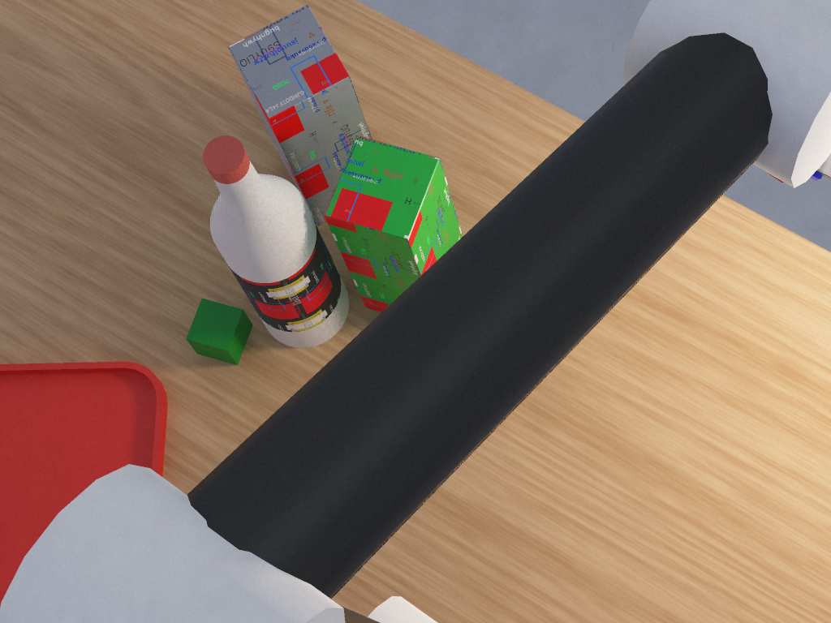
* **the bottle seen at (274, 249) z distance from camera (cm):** 139
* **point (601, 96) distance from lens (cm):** 229
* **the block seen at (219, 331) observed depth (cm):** 155
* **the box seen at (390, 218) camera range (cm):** 139
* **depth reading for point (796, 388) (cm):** 150
